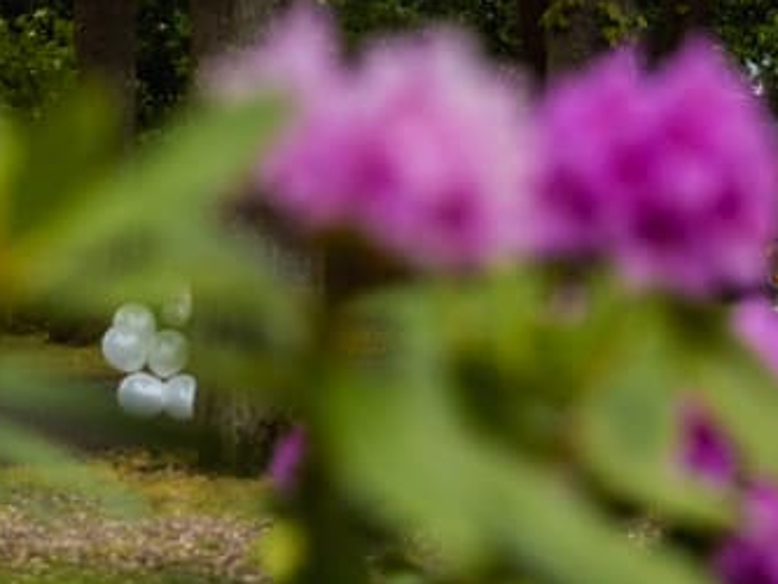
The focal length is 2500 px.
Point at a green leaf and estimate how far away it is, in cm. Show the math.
Pixel: (153, 190)
Edges: (26, 267), (281, 113)
Size in pixels = √((281 - 26)² + (267 - 113)²) = 298 px
Real size ≈ 11.8 cm
Distance = focal length × real size / size in pixels = 2500 × 11.8 / 298 = 99.0 cm
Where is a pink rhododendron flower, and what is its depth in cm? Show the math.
Pixel: (396, 141)
Edges: (232, 61), (531, 209)
Size in pixels = √((531 - 232)² + (209 - 61)²) = 334 px
Real size ≈ 13.5 cm
Distance = focal length × real size / size in pixels = 2500 × 13.5 / 334 = 101.0 cm
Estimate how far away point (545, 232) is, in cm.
102.8
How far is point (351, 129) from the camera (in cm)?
101.2
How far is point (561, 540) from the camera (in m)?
0.964
